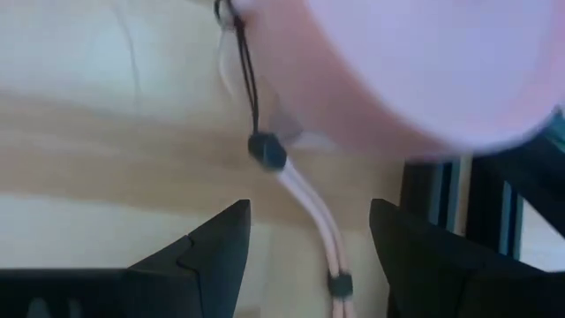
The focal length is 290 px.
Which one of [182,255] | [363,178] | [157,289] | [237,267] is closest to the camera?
[157,289]

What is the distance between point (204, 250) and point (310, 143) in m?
0.089

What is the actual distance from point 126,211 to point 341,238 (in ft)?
0.333

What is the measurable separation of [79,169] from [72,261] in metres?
0.034

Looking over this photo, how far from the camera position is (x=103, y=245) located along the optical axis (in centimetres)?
10.9

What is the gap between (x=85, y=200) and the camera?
10.7 centimetres

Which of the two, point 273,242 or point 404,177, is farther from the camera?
point 404,177

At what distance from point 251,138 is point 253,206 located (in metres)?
0.042

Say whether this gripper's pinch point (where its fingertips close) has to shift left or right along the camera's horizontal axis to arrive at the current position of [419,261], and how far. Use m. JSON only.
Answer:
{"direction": "right", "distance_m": 0.025}

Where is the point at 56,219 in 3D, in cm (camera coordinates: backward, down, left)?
(-10.4, 2.1, 8.3)

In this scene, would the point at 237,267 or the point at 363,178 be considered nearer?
the point at 237,267

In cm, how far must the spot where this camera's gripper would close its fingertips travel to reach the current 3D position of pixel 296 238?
3.7

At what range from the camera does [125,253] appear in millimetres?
112

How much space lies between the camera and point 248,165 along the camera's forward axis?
132 millimetres

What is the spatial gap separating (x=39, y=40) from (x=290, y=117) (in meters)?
0.099

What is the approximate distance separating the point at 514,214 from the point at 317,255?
0.386 ft

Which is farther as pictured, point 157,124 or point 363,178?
point 363,178

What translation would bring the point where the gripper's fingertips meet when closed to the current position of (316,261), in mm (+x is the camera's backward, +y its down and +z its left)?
(-36, 32, -6)

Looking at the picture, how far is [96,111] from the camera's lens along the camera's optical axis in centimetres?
10.9

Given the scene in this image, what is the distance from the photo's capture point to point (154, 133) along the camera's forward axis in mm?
117

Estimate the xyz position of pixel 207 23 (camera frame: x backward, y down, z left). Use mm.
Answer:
(-125, -60, 33)

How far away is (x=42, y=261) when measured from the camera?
102mm

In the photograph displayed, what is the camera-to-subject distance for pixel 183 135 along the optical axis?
121 mm

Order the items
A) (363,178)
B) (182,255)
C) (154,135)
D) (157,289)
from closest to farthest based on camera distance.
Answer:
1. (157,289)
2. (182,255)
3. (154,135)
4. (363,178)

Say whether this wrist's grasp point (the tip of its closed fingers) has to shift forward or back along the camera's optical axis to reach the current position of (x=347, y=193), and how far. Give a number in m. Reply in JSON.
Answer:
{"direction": "forward", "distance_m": 0.043}

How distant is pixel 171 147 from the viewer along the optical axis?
0.391ft

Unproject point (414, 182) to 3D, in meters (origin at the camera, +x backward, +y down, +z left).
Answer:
(-0.160, 0.012, -0.073)
